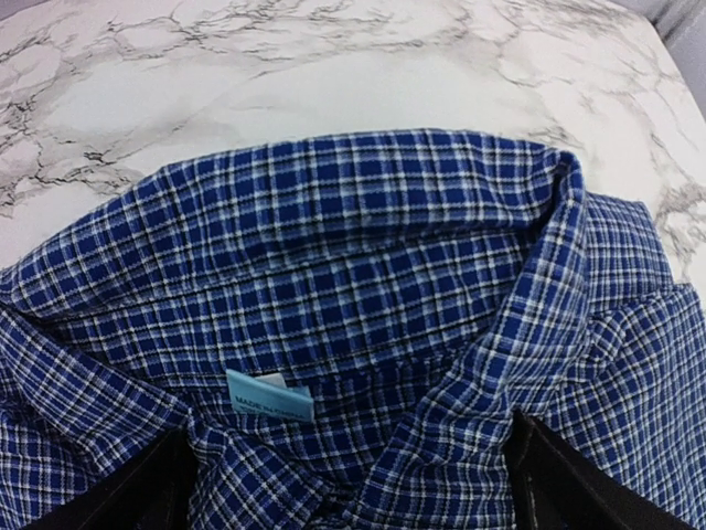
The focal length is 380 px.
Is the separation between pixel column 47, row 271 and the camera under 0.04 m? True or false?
False.
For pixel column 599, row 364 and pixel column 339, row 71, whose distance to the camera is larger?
pixel column 339, row 71
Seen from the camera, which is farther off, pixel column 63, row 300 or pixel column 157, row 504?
pixel column 63, row 300
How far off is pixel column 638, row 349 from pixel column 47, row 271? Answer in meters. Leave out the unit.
0.208
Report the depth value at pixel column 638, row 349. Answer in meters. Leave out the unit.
0.113
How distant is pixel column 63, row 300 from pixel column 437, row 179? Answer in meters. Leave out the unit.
0.120
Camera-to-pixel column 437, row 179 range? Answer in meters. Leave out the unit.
0.101
